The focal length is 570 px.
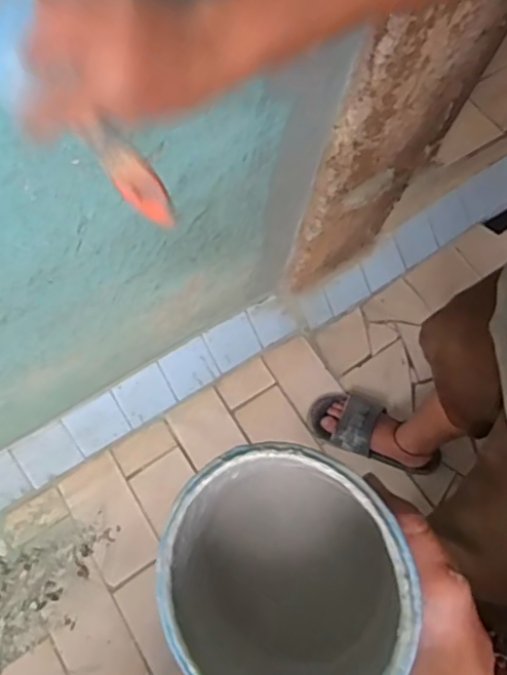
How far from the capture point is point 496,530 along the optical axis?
27.00 inches

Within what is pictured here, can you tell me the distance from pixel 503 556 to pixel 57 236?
1.984 ft

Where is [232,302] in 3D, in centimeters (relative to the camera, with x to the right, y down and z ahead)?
(-4.5, -7.7, 117.9)

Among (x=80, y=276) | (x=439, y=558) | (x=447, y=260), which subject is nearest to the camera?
(x=439, y=558)

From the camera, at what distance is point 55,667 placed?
3.588 feet

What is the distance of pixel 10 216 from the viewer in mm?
534

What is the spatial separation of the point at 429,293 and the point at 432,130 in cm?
58.3

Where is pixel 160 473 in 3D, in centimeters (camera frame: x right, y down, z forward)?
(-19.5, 27.6, 121.4)

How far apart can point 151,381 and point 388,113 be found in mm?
722

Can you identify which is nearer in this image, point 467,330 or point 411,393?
point 467,330

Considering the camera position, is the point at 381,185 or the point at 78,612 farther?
the point at 78,612

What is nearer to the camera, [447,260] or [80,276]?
[80,276]

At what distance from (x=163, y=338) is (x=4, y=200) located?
636 mm

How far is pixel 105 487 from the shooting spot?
1.190 meters

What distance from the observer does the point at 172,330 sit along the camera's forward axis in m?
1.120

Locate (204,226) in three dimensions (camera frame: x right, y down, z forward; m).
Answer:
(-0.071, -0.163, 0.812)

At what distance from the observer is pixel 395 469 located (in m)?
1.256

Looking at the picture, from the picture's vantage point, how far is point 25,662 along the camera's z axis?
3.578 feet

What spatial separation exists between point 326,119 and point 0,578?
1027mm

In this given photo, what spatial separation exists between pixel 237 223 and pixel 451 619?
2.227ft

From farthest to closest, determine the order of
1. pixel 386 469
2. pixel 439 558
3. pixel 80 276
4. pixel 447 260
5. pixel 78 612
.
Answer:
pixel 447 260 > pixel 386 469 > pixel 78 612 > pixel 80 276 > pixel 439 558

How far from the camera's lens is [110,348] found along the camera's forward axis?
1.017m

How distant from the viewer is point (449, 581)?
0.903 ft
